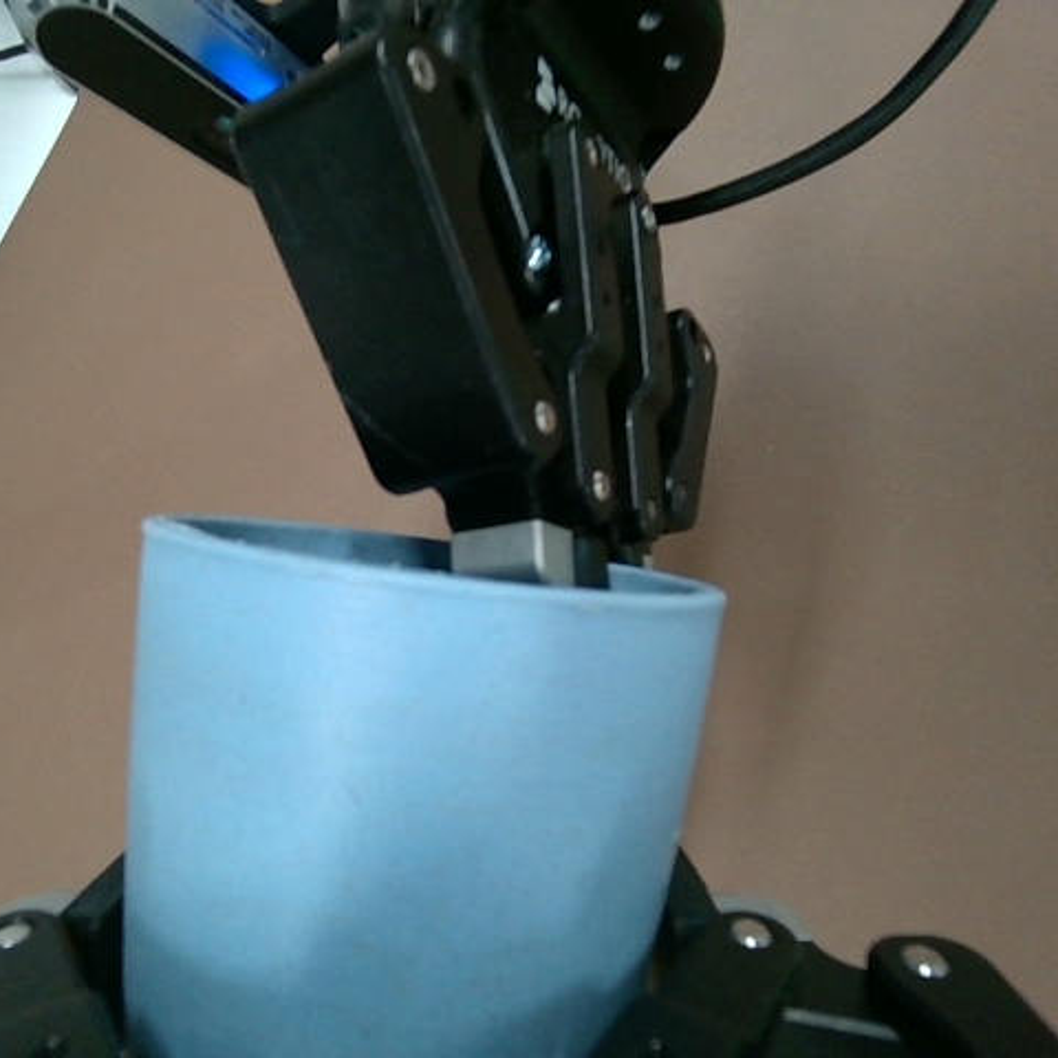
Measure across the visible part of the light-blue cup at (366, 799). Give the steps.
True size ≈ 7.1 cm
Opposite edges: (131, 785), (679, 818)
Apparent size = √((679 - 131)² + (818 - 785)²) = 549 px
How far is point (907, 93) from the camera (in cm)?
21.4
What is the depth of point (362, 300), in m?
0.129
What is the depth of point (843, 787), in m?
0.358
